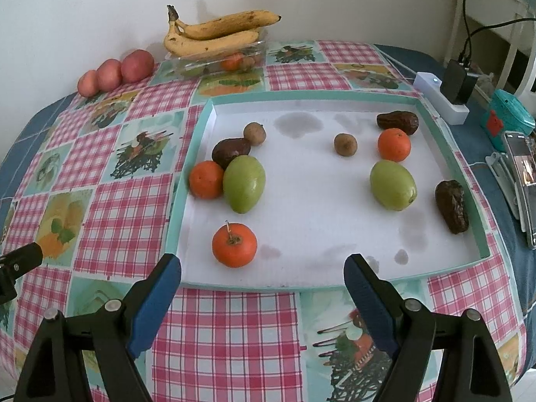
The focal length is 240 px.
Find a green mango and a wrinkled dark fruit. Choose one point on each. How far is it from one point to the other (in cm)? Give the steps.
Green mango: at (245, 176), depth ≈ 20.3 cm
Wrinkled dark fruit: at (449, 191), depth ≈ 17.5 cm
Difference across the image ≈ 19.5 cm
Depth difference = 20.3 − 17.5 = 2.8 cm
Straight-line distance = √(difference across the image² + depth difference²) = √(19.5² + 2.8²) = 19.7 cm
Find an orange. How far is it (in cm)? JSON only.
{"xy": [393, 144], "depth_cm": 21.6}
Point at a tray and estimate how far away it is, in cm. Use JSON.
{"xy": [316, 214], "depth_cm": 21.2}
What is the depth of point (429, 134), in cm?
24.2
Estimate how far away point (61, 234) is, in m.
0.229
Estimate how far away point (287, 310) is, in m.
0.170
